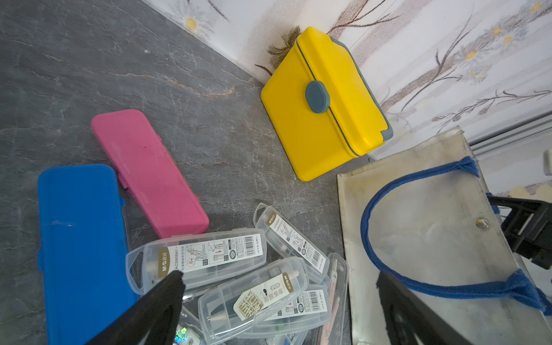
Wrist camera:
If this photo were rotated 180 degrees, would the pink case located at x=148, y=173 end up left of centre?
=> No.
If you counted objects on each side of the photo's vertical midline, which side's count, left or right, would include the blue case located at x=89, y=293?
=> Left.
